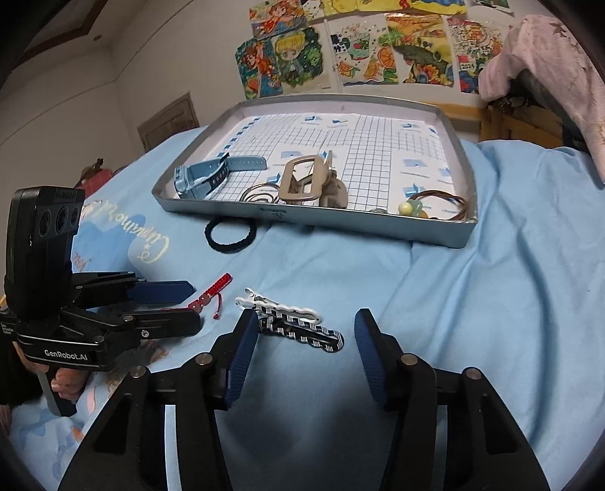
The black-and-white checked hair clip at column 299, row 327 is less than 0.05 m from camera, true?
no
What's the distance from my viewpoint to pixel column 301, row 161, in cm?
Estimated at 20.9 cm.
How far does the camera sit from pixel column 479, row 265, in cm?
Around 13.1 cm.
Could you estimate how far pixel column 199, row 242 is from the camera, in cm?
Approximately 21.5 cm.
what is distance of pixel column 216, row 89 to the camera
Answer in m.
Estimated at 1.087 m.
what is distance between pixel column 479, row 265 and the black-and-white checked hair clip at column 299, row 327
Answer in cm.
I get 13.2 cm.
